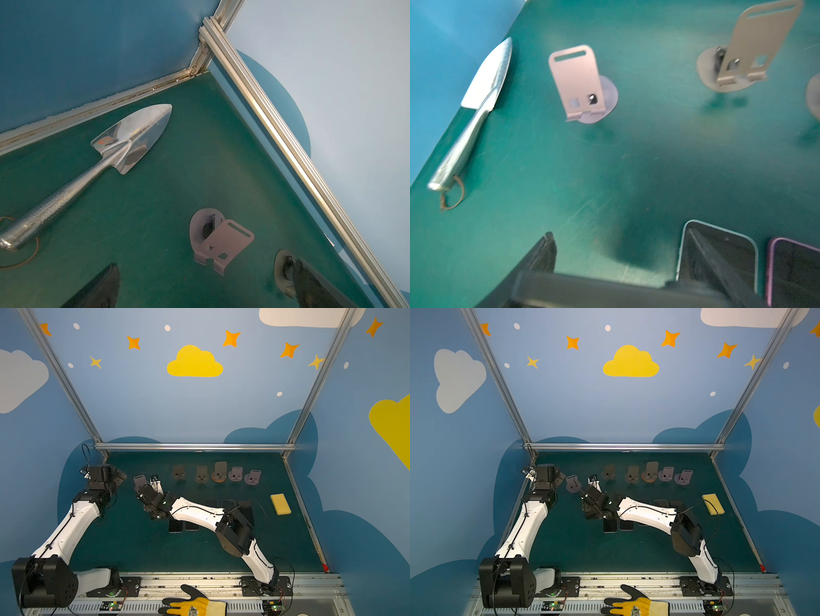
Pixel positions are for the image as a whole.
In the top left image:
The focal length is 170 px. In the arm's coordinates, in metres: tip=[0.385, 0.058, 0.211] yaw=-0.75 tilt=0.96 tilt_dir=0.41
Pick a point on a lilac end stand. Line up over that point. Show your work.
Lilac end stand: at (220, 241)
Where the gripper would land: (135, 255)
Gap right in the picture ≈ 0.105 m
Gap up in the picture ≈ 0.017 m
Picture right, in the arm's axes = (cos(yaw), sin(yaw)) = (cos(-0.75), sin(-0.75)) = (0.732, -0.682)
Picture up, in the arm's axes = (-sin(yaw), cos(yaw)) = (0.682, 0.732)
Move = gap right × picture right + gap up × picture up = 0.105 × (0.732, -0.682) + 0.017 × (0.682, 0.732) = (0.088, -0.059) m
Goal = tip + move = (0.385, 0.058) + (0.088, -0.059) = (0.473, -0.001) m
Distance to move = √(0.088² + (-0.059)²) = 0.106 m
Lined up to begin with (within 0.02 m)? 0.106 ≥ 0.02, so no
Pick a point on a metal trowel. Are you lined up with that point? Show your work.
Metal trowel: at (98, 167)
Where the gripper would land: (135, 255)
Gap right in the picture ≈ -0.070 m
Gap up in the picture ≈ 0.112 m
Picture right, in the arm's axes = (cos(yaw), sin(yaw)) = (cos(-0.75), sin(-0.75)) = (0.732, -0.682)
Picture up, in the arm's axes = (-sin(yaw), cos(yaw)) = (0.682, 0.732)
Move = gap right × picture right + gap up × picture up = -0.070 × (0.732, -0.682) + 0.112 × (0.682, 0.732) = (0.025, 0.130) m
Goal = tip + move = (0.385, 0.058) + (0.025, 0.130) = (0.410, 0.188) m
Distance to move = √(0.025² + 0.130²) = 0.132 m
Lined up (within 0.02 m)? 0.132 ≥ 0.02, so no
